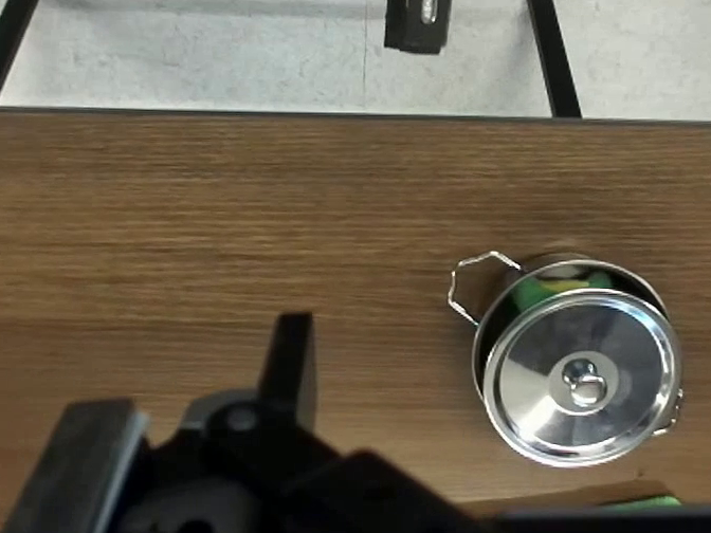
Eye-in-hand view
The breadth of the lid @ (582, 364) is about 9.6 centimeters.
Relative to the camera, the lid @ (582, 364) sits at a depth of 37.7 centimeters.
